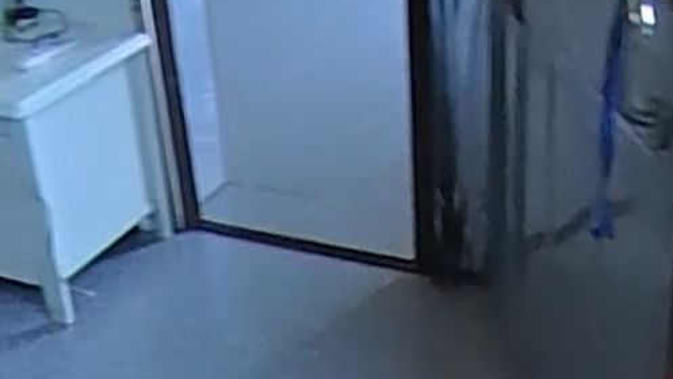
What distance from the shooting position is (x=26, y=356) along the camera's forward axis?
2000mm

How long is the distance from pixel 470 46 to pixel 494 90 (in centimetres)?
29.0

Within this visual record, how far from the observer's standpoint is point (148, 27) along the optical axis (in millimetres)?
1989

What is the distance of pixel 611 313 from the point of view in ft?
5.885

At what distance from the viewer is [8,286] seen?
80.78 inches

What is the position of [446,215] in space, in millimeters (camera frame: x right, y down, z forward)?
(250, 60, 2387)

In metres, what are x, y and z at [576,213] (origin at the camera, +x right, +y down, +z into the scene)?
(0.489, 0.048, 2.140)

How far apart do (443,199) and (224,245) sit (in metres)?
0.523

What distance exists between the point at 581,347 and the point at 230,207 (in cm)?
99.4

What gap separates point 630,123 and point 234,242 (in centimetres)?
116.6

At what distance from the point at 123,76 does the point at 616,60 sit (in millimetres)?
1160

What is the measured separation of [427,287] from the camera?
81.65 inches

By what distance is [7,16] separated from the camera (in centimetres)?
213.7

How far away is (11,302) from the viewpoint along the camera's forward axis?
204.5 cm

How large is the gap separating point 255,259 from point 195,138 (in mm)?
371

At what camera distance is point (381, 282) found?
209.1cm

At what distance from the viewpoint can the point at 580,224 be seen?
2139mm

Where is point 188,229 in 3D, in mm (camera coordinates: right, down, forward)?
(-314, 85, 2221)
